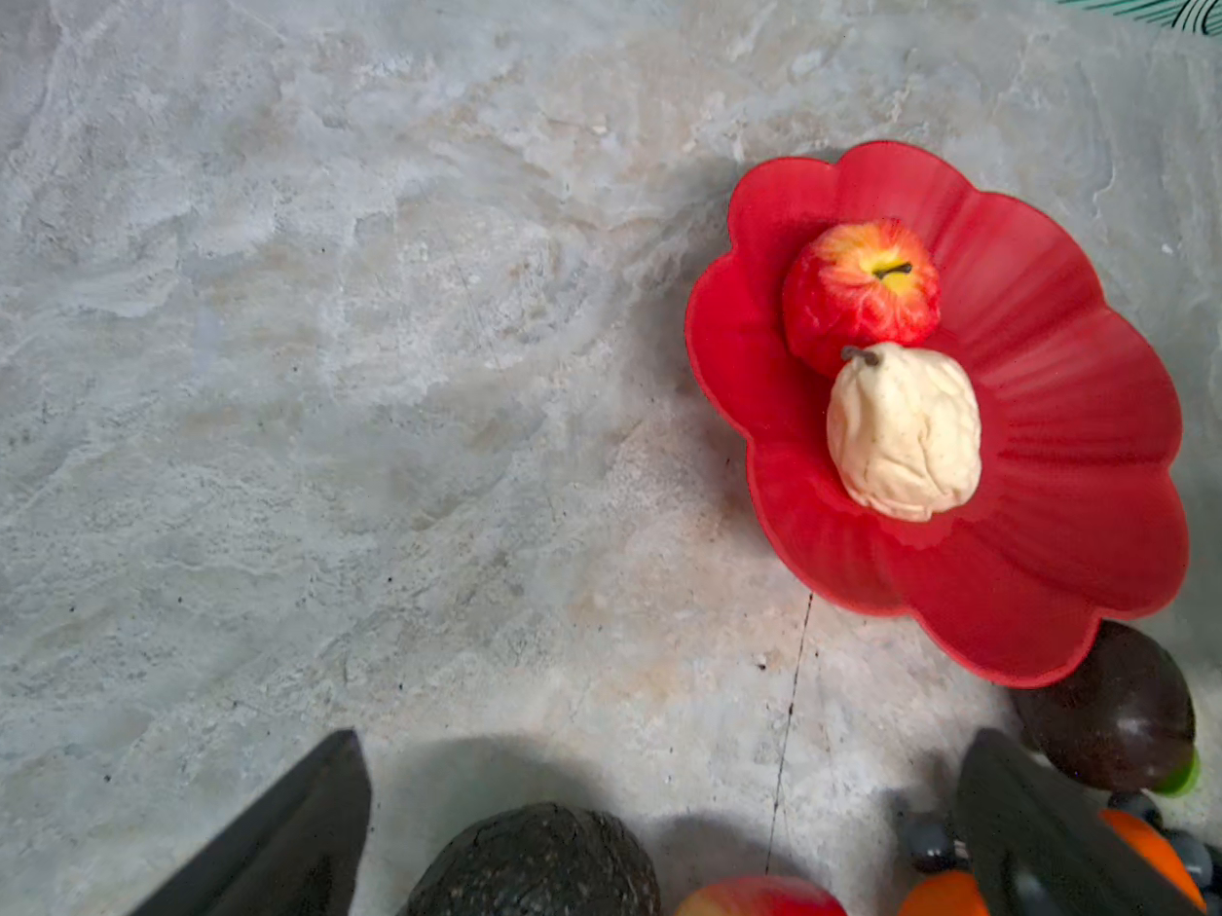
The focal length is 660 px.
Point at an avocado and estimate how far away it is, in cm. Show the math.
Pixel: (543, 879)
Edge pixels: (423, 876), (654, 876)
Size in the image = 654 - 423 = 231 px
Real size: about 7.2 cm
Distance = focal length * real size / size in the image = 660 * 7.2 / 231 = 20.6 cm
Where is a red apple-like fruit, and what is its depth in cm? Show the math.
Pixel: (862, 290)
Edge pixels: (783, 321), (933, 262)
Size in the image = sqrt((933 - 783)^2 + (321 - 262)^2) = 161 px
Real size: about 7.2 cm
Distance = focal length * real size / size in the image = 660 * 7.2 / 161 = 29.5 cm
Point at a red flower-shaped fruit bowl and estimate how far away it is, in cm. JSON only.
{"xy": [1062, 550], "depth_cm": 30.9}
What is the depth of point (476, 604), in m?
0.260
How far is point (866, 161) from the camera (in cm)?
35.4
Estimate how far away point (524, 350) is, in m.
0.311
